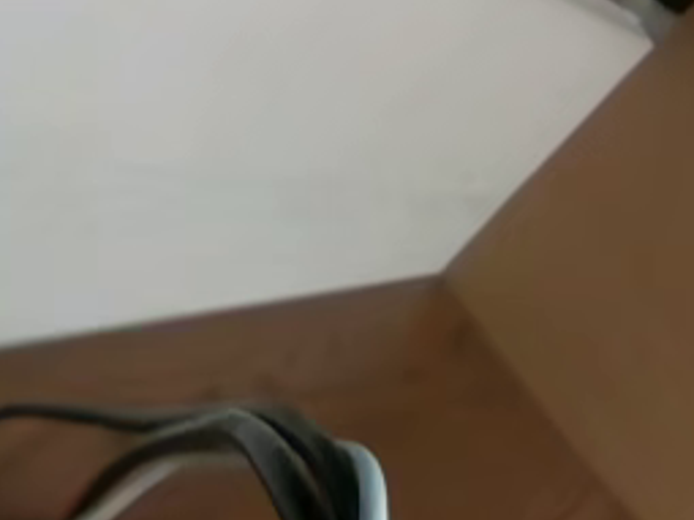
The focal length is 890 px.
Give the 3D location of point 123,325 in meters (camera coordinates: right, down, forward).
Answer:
(-0.165, 0.049, 0.659)

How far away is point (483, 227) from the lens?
1.04 metres

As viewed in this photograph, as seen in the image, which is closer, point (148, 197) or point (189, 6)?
point (189, 6)

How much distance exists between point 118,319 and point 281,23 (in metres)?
0.27

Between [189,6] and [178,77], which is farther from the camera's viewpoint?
[178,77]

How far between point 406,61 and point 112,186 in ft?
0.74

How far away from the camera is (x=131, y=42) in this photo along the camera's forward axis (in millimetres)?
432

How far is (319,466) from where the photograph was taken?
9.7cm

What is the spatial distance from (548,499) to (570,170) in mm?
355

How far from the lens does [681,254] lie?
905mm

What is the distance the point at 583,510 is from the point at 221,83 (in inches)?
24.42

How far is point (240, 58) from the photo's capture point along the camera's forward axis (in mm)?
499

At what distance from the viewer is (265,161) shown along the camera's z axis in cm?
60.6

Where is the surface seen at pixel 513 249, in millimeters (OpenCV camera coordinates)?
(192, -12, 1018)

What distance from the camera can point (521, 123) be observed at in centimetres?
85.1

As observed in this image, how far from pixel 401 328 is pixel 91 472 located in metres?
0.44

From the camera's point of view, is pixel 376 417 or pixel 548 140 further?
pixel 548 140

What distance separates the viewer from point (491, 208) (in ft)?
3.28

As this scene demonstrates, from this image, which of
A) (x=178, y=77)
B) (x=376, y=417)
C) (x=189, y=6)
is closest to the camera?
(x=189, y=6)

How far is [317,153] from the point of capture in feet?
2.10

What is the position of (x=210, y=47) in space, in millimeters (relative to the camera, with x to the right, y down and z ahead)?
(-71, -111, 473)

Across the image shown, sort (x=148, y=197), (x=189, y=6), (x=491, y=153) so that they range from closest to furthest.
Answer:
1. (x=189, y=6)
2. (x=148, y=197)
3. (x=491, y=153)

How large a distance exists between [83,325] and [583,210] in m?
0.57
